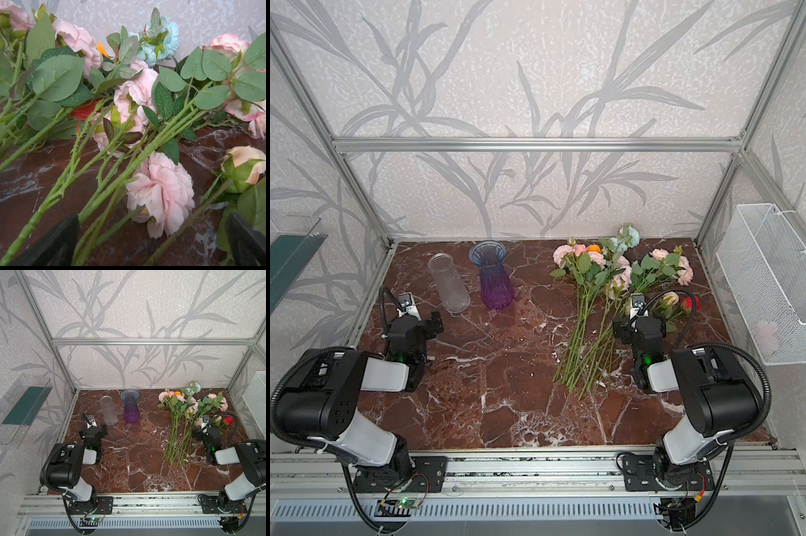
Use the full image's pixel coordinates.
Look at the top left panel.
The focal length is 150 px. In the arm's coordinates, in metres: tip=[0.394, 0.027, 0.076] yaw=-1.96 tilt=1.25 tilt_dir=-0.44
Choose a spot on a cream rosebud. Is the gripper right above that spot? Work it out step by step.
Cream rosebud: pixel (243, 167)
Spot straight below the gripper: (139, 244)
Gap right in the image ≈ 0.112 m
Gap up in the image ≈ 0.062 m
Image right, in the arm's axes = (cos(yaw), sin(yaw)) = (cos(-1.96), sin(-1.96)) = (-0.379, -0.925)
Image up, in the arm's axes = (-sin(yaw), cos(yaw)) = (0.925, -0.379)
Move = gap right · image right + gap up · image up = 0.112 · (-0.379, -0.925) + 0.062 · (0.925, -0.379) = (0.015, -0.127) m
Goal = tip + move = (0.394, 0.027) + (0.015, -0.127) = (0.409, -0.100) m
Distance to move = √(0.015² + (-0.127)²) = 0.128 m
Lined up (within 0.02 m)? 0.128 ≥ 0.02, so no
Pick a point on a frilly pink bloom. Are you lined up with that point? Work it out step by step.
Frilly pink bloom: pixel (163, 191)
Spot straight below the gripper: (139, 244)
Gap right in the image ≈ 0.016 m
Gap up in the image ≈ 0.029 m
Image right, in the arm's axes = (cos(yaw), sin(yaw)) = (cos(-1.96), sin(-1.96)) = (-0.379, -0.925)
Image up, in the arm's axes = (-sin(yaw), cos(yaw)) = (0.925, -0.379)
Move = gap right · image right + gap up · image up = 0.016 · (-0.379, -0.925) + 0.029 · (0.925, -0.379) = (0.021, -0.026) m
Goal = tip + move = (0.394, 0.027) + (0.021, -0.026) = (0.415, 0.001) m
Distance to move = √(0.021² + (-0.026)²) = 0.033 m
Lined up (within 0.02 m)? 0.033 ≥ 0.02, so no
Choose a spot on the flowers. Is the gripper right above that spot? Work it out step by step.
Flowers: pixel (128, 110)
Spot straight below the gripper: (139, 244)
Gap right in the image ≈ -0.024 m
Gap up in the image ≈ 0.127 m
Image right, in the arm's axes = (cos(yaw), sin(yaw)) = (cos(-1.96), sin(-1.96)) = (-0.379, -0.925)
Image up, in the arm's axes = (-sin(yaw), cos(yaw)) = (0.925, -0.379)
Move = gap right · image right + gap up · image up = -0.024 · (-0.379, -0.925) + 0.127 · (0.925, -0.379) = (0.127, -0.026) m
Goal = tip + move = (0.394, 0.027) + (0.127, -0.026) = (0.521, 0.001) m
Distance to move = √(0.127² + (-0.026)²) = 0.130 m
Lined up (within 0.02 m)? 0.130 ≥ 0.02, so no
